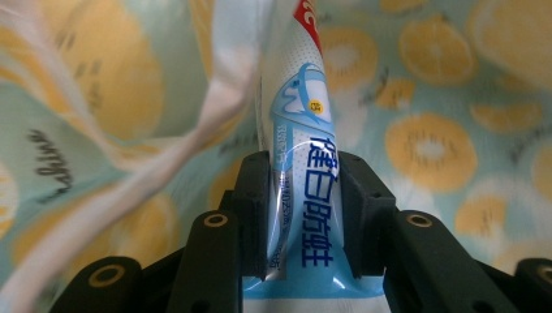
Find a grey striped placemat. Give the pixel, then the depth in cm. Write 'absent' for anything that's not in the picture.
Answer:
absent
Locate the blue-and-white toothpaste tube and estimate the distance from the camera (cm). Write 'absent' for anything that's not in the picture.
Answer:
(302, 163), 8.4 centimetres
